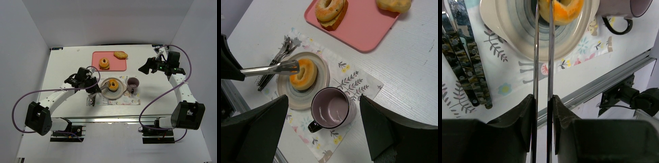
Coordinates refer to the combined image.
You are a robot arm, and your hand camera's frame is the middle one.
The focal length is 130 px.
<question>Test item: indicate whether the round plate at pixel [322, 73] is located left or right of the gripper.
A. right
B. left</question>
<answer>B. left</answer>
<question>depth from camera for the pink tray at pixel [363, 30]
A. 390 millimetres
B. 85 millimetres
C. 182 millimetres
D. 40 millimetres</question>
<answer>A. 390 millimetres</answer>
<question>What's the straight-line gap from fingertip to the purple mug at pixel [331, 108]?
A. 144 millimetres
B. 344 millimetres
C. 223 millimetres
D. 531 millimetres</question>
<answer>C. 223 millimetres</answer>
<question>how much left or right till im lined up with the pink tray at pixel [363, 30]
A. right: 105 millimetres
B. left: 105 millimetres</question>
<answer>A. right: 105 millimetres</answer>
